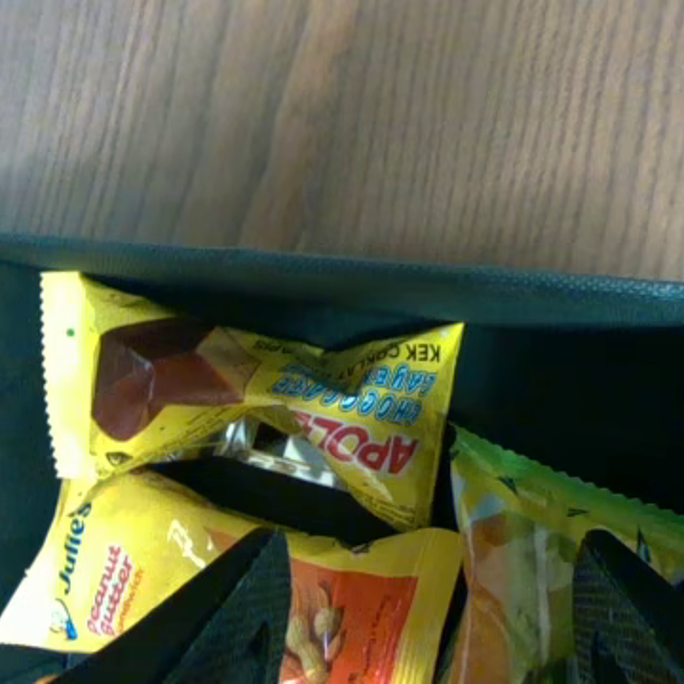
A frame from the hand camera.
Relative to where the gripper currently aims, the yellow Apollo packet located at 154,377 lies 2.5 in to the left and 0.1 in up.
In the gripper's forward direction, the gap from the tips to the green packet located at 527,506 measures 0.9 in.
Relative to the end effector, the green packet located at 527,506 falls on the right.
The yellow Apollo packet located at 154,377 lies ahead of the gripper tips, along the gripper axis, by 2.1 in.
